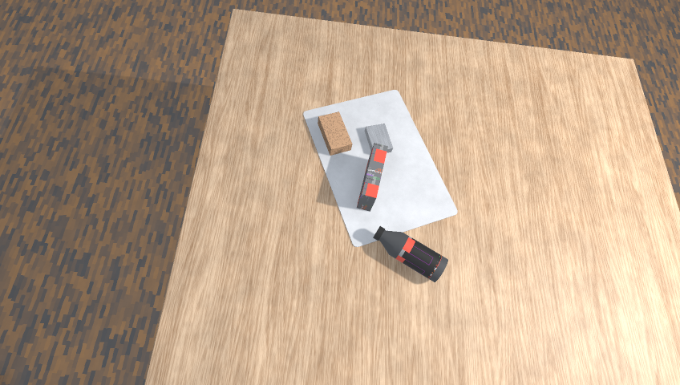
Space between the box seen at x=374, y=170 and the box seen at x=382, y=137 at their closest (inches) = 0.5
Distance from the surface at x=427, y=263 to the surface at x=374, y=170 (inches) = 8.7
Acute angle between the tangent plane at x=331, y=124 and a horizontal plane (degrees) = 0
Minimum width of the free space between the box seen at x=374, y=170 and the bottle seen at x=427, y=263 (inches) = 1.8
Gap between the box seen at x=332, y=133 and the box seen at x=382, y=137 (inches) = 1.9
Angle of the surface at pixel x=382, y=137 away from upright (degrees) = 90
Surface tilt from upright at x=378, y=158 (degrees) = 90
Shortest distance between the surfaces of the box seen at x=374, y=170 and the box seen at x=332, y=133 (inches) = 1.9
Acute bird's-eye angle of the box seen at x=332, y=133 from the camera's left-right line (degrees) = 70
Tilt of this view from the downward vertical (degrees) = 24
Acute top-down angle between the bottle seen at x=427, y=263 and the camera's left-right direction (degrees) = 31
